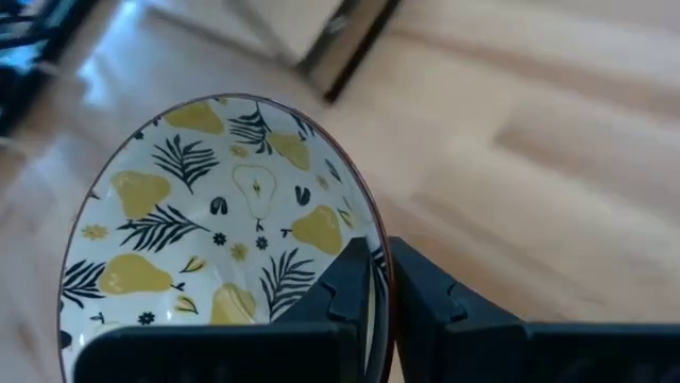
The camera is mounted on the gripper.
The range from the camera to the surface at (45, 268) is 12.1in.
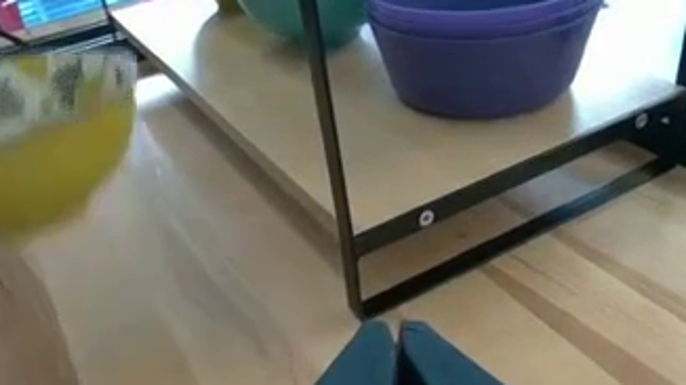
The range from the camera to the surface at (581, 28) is 12.4in.
